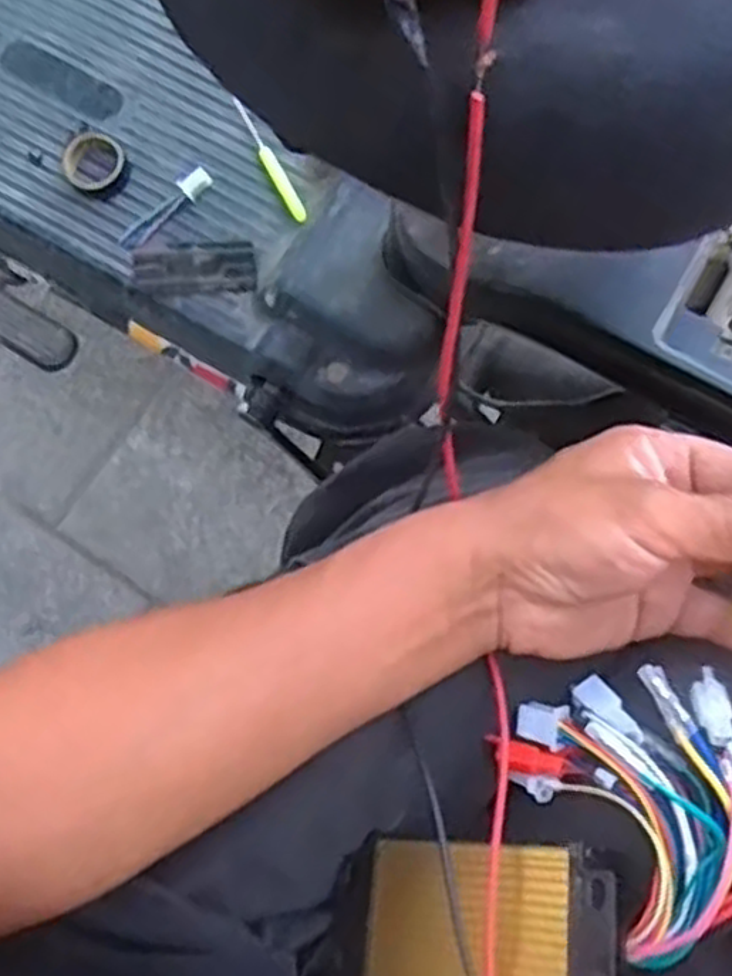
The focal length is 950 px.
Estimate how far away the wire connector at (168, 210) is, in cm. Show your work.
Edges: (122, 249), (208, 171)
Physical size ≈ 7.9 cm
Size in the image = √((208 - 122)² + (249 - 171)²) = 116 px
Depth = focal length × physical size / size in the image = 950 × 7.9 / 116 = 64.7 cm
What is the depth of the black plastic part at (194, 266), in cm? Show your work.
Edges: (130, 273), (257, 265)
Physical size ≈ 8.4 cm
Size in the image = √((257 - 130)² + (273 - 265)²) = 127 px
Depth = focal length × physical size / size in the image = 950 × 8.4 / 127 = 62.8 cm
